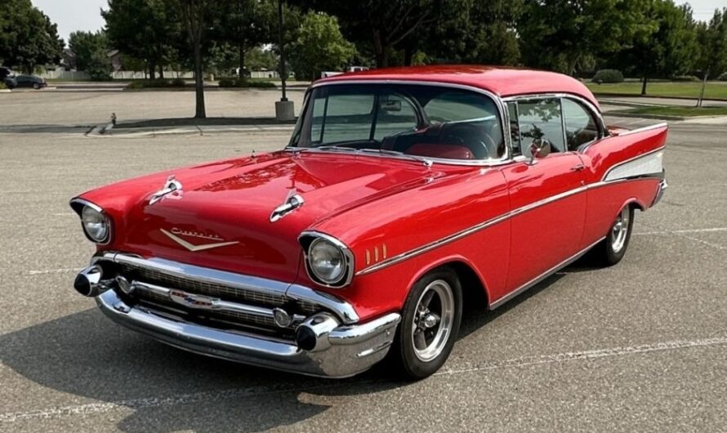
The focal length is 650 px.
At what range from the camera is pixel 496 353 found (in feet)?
12.6

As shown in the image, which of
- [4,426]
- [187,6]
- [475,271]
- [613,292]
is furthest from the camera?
[187,6]

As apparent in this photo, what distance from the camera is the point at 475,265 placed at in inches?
141

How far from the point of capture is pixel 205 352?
3.13 metres

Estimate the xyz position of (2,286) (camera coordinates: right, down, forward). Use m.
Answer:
(-2.73, 0.53, 4.93)

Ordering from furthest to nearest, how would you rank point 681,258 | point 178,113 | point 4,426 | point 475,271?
point 178,113 > point 681,258 > point 475,271 > point 4,426

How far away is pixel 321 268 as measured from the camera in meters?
2.90

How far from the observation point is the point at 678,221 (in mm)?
7246

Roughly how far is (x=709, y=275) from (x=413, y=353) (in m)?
3.27

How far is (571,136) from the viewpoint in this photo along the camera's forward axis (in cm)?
483

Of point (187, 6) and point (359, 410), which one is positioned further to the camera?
point (187, 6)

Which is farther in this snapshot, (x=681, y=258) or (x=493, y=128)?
(x=681, y=258)

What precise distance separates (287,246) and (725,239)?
5284 mm

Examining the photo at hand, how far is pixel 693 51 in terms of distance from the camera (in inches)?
1935

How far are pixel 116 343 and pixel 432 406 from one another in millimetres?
1975

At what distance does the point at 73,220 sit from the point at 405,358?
5.00 m

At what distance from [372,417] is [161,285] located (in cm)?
126

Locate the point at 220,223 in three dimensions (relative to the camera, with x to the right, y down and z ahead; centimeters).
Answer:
(-69, 3, 315)

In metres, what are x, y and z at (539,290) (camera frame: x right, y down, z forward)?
(1.34, 0.56, 4.97)

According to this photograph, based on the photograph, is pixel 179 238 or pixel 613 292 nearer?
pixel 179 238

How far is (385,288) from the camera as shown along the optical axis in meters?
3.04

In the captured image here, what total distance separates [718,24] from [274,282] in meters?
58.2

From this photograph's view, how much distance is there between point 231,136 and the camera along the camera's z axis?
1744 centimetres
